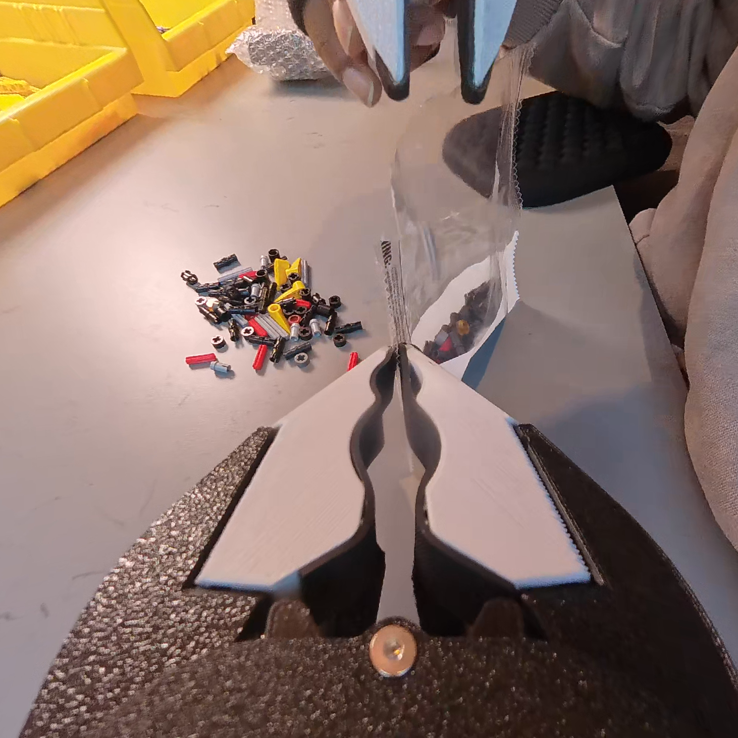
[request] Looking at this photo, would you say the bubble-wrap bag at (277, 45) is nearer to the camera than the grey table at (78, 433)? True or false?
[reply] False.
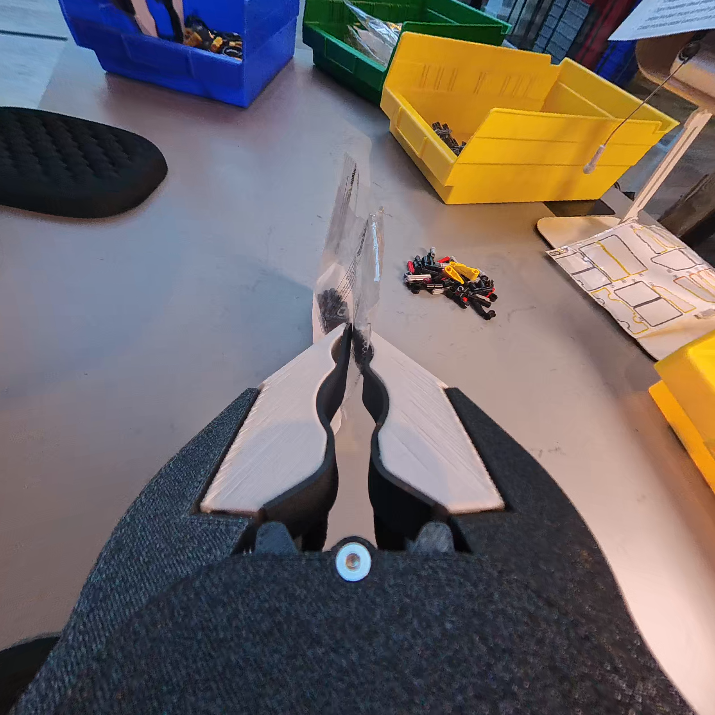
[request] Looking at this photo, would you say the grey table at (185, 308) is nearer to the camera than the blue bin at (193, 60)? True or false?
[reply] True.
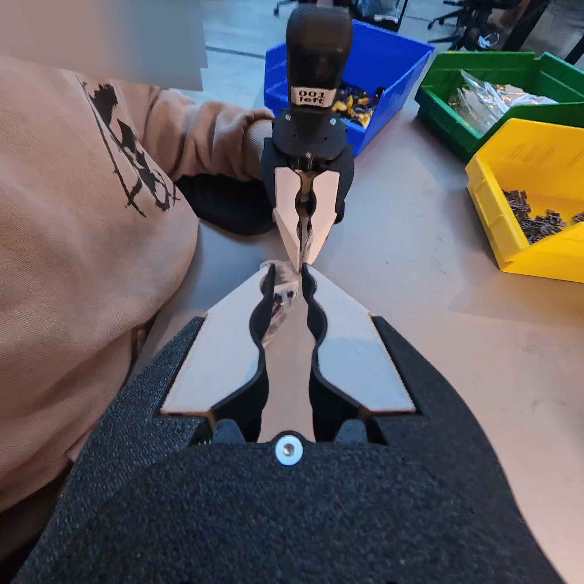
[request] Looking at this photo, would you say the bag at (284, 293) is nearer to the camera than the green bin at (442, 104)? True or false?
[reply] True.
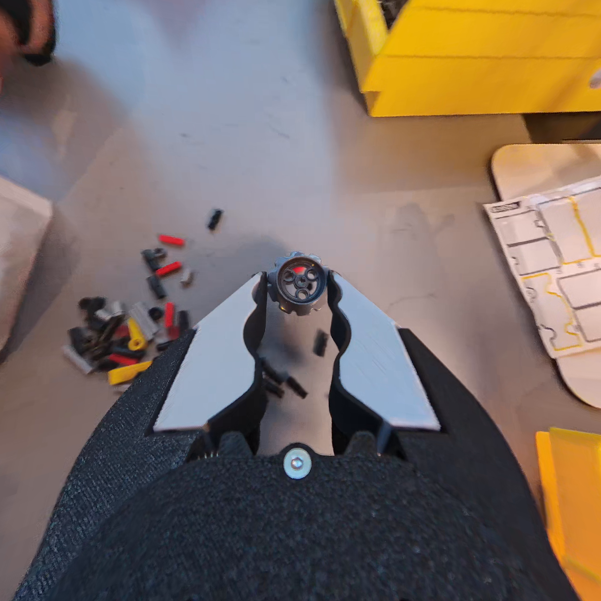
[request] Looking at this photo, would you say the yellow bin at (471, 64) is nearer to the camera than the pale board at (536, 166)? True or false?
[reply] True.
